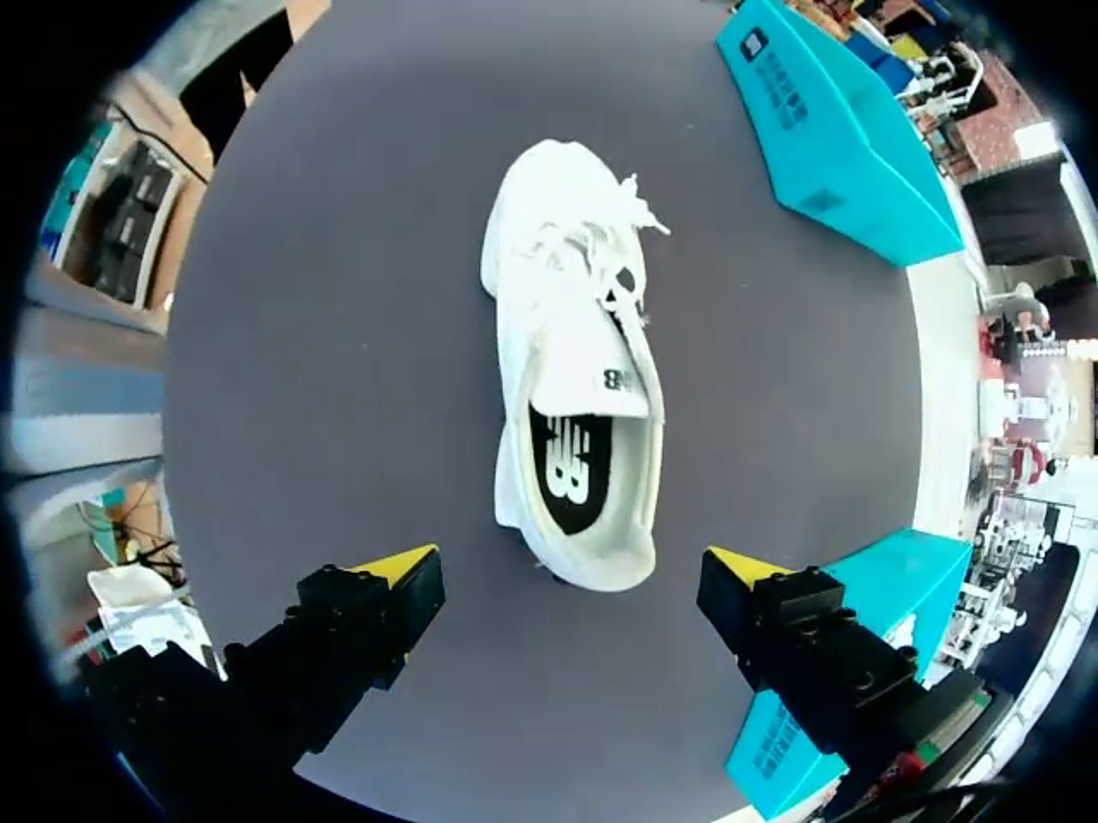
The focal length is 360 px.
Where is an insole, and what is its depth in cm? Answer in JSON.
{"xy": [573, 446], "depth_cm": 22.2}
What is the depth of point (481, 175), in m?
0.24
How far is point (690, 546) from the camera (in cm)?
28.0
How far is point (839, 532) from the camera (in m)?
0.32
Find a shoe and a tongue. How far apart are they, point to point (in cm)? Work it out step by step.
Shoe: at (561, 261), depth ≈ 17.1 cm
Tongue: at (589, 376), depth ≈ 15.7 cm
Difference across the image ≈ 6.3 cm
Depth difference = 17.1 − 15.7 = 1.4 cm
Distance = √(difference across the image² + depth difference²) = √(6.3² + 1.4²) = 6.5 cm
